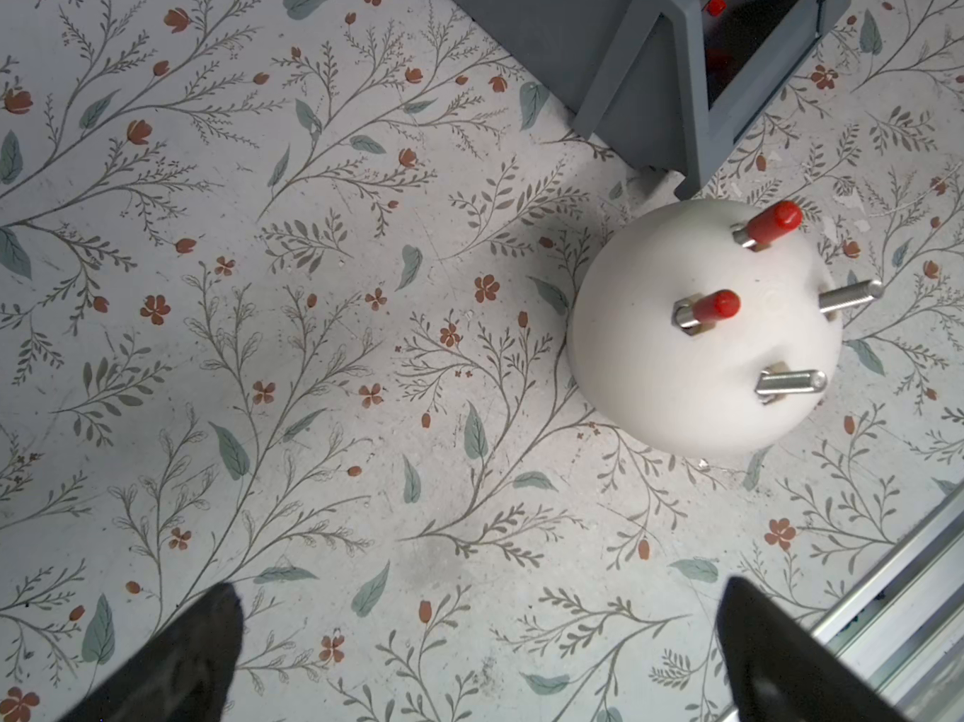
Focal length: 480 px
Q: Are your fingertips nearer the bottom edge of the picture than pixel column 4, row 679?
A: No.
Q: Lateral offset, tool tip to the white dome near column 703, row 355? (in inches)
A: Something like 3.6in right.
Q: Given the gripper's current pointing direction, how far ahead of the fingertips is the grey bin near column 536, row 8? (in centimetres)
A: Close to 25.1cm.
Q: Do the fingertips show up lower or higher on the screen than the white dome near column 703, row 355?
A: In the picture, the fingertips appear lower than the white dome near column 703, row 355.
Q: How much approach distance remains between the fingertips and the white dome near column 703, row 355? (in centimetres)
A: 10.3cm more.
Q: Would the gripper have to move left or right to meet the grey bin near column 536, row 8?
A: Should be right.
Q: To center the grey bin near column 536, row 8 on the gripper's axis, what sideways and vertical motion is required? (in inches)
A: Move 1.4in right and 4.8in up.
